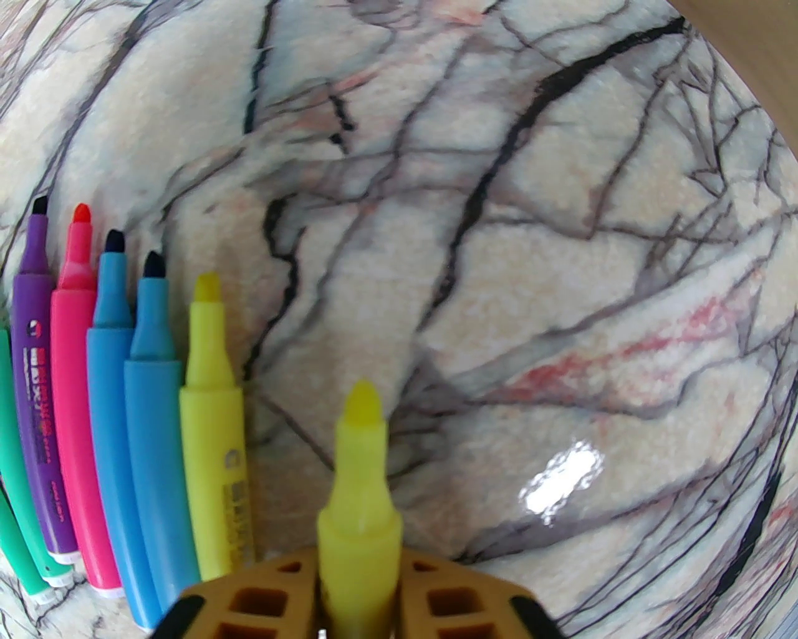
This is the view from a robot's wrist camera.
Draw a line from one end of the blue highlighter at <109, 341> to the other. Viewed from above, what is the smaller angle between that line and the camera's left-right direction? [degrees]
approximately 88°
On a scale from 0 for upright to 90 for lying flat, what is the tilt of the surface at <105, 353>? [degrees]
approximately 75°
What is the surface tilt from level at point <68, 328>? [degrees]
approximately 15°
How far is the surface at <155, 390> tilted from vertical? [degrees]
approximately 66°
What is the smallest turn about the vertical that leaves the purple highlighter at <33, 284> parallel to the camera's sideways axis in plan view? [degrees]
approximately 89°
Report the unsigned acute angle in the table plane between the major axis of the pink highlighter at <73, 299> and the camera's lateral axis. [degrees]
approximately 88°
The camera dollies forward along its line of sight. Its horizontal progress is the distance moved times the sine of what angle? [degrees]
approximately 3°
